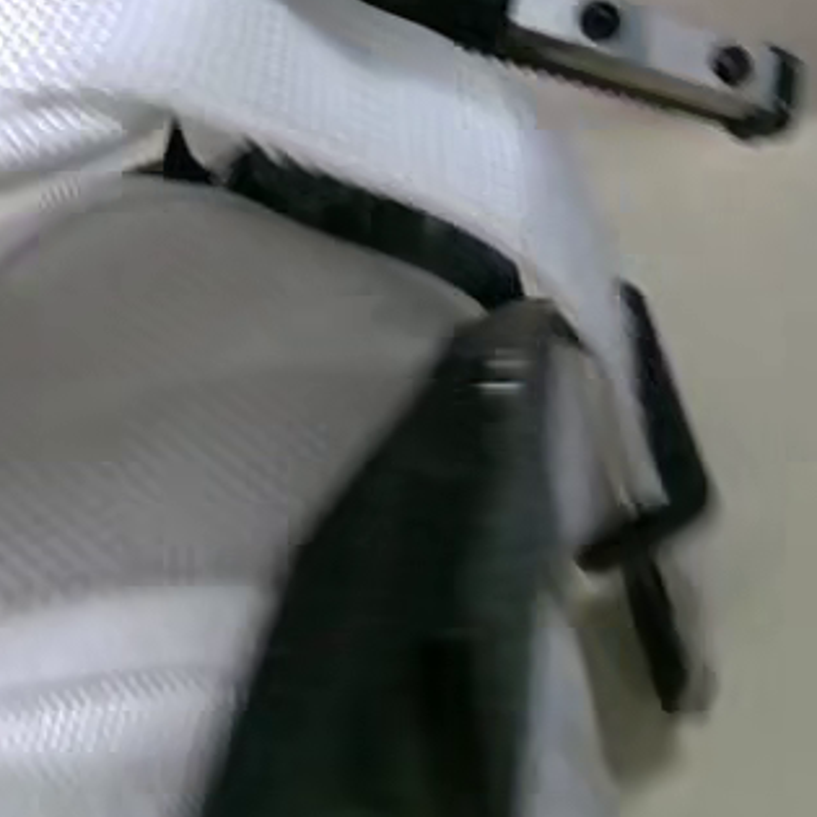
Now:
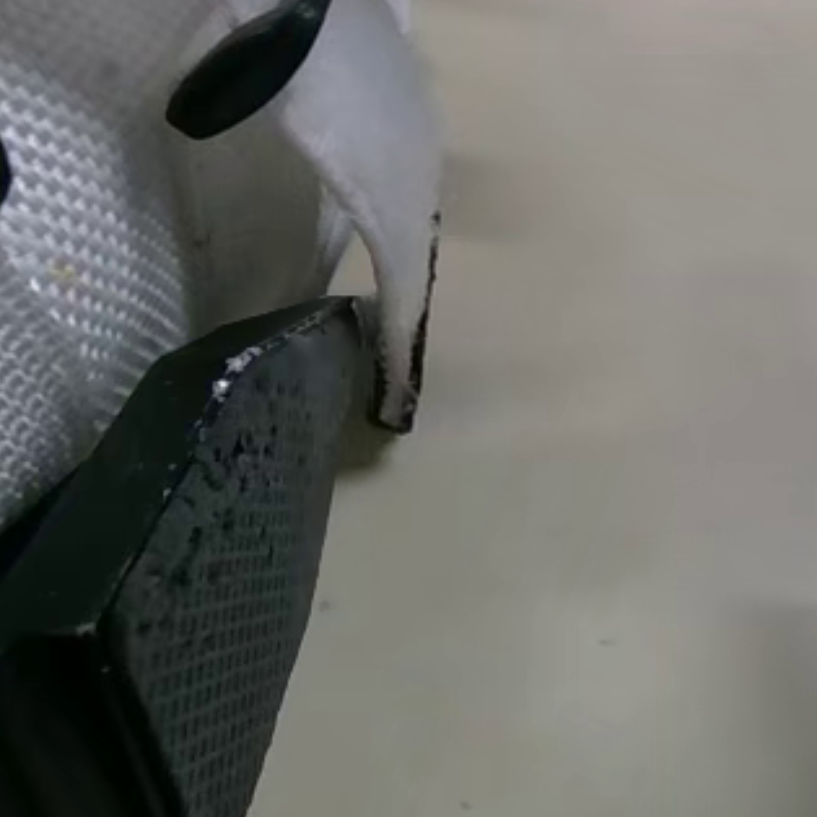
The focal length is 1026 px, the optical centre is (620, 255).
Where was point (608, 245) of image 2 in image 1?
[736, 437]
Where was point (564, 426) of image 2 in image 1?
[757, 619]
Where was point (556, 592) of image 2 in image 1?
[798, 770]
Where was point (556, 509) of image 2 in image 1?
[774, 696]
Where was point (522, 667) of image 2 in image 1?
out of view
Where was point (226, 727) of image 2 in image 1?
on the gripper
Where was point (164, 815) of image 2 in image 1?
on the gripper
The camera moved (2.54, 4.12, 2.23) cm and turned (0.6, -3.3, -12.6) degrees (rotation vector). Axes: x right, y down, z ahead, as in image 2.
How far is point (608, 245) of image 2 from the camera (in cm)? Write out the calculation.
In image 1: (736, 437)
Lens distortion: small
Corrected for the turn = (736, 437) rotated by (-0.6, 3.3, 12.6) degrees = (752, 477)
Disparity in y = 477 - 245 = 232 px
Pixels from centre = 477 - 255 = 222 px
Depth = (focal length * move down - pixels from centre * move ahead) / disparity = (1026 * 4.12 - 222 * 2.23) / 232 = (4227.12 - 495.06) / 232 = 3732.06 / 232 = 16.1 cm
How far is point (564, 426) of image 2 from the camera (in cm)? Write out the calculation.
In image 1: (757, 619)
Lens distortion: small
Corrected for the turn = (757, 619) rotated by (-0.6, 3.3, 12.6) degrees = (733, 662)
Disparity in y = 662 - 426 = 236 px
Pixels from centre = 662 - 255 = 407 px
Depth = (focal length * move down - pixels from centre * move ahead) / disparity = (1026 * 4.12 - 407 * 2.23) / 236 = (4227.12 - 907.61) / 236 = 3319.51 / 236 = 14.1 cm
